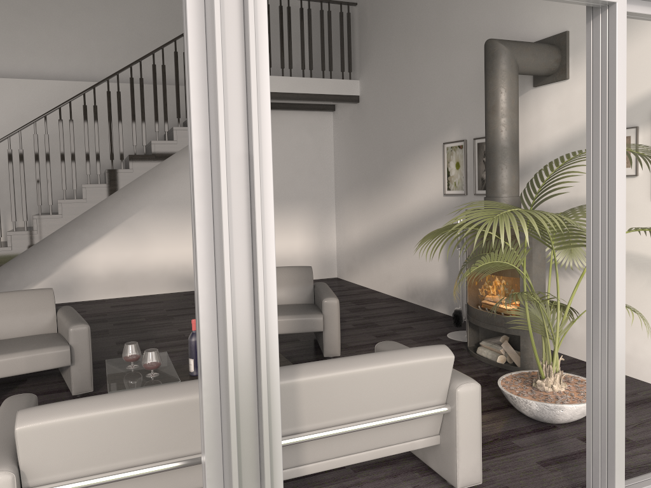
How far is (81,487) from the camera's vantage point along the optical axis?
205 cm

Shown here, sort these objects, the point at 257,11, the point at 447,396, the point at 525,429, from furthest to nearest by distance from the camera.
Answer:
the point at 525,429
the point at 447,396
the point at 257,11

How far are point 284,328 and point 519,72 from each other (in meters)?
2.84

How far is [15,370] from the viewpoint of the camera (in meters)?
3.76

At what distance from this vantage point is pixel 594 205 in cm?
238

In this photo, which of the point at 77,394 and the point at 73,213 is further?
the point at 73,213

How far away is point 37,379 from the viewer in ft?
14.8

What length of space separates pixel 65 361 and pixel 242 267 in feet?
9.35

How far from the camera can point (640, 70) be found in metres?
3.98

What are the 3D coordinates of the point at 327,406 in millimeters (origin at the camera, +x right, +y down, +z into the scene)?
(10, 791, 2411)

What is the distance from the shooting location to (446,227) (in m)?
3.64

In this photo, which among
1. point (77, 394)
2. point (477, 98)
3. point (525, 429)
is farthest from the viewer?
point (477, 98)

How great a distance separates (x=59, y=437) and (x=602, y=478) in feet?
7.20

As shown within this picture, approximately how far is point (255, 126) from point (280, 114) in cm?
723

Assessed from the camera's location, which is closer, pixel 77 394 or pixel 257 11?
pixel 257 11

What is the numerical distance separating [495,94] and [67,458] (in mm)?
3816

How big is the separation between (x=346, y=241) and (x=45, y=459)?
6959 mm

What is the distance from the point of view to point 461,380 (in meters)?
2.65

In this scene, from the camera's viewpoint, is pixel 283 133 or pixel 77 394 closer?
pixel 77 394

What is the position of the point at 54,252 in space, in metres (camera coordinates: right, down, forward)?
(-3.65, 0.41, 7.61)

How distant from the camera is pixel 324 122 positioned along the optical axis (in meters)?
9.02

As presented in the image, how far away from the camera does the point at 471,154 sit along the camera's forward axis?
5803 millimetres

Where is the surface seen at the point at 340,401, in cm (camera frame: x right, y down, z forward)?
(6, 77, 243)
